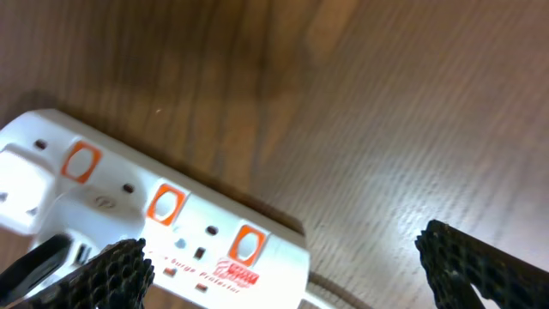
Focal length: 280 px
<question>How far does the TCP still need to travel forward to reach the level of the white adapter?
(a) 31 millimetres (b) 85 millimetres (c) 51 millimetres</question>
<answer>(c)</answer>
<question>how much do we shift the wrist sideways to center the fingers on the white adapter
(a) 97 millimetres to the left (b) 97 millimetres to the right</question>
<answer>(a)</answer>
